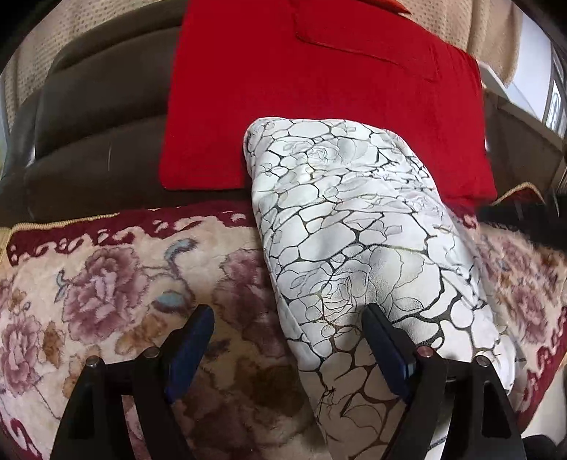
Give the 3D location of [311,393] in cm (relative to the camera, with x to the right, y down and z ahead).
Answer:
(1.6, 9.4, 10.4)

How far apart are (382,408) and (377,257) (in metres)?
0.080

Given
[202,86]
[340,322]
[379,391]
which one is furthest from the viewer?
[202,86]

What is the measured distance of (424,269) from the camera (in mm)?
102

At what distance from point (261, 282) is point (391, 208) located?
0.121 meters

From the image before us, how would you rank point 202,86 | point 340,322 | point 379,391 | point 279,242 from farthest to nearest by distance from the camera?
1. point 202,86
2. point 279,242
3. point 340,322
4. point 379,391

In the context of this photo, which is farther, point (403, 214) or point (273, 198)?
point (273, 198)

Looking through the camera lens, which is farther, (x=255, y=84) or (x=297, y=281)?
(x=255, y=84)

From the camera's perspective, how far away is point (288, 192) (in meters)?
0.174

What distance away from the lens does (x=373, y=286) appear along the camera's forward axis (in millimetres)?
110

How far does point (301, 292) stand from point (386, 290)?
1.94 inches

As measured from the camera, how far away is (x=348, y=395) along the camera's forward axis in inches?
3.38

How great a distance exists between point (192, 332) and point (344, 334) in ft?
0.244

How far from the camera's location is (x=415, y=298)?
0.313 feet

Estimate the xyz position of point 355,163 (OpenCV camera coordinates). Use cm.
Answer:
(6.2, -5.8, 18.1)

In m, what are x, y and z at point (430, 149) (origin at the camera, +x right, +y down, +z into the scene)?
(0.297, -0.171, 0.366)

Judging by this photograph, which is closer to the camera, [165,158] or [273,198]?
[273,198]

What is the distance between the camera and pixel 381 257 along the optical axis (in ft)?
0.378

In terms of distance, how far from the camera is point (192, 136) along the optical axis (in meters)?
0.298

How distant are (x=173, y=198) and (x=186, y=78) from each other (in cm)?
20.6

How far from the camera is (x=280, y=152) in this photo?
0.201m

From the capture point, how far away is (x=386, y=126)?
346 mm

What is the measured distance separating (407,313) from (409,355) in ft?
0.112
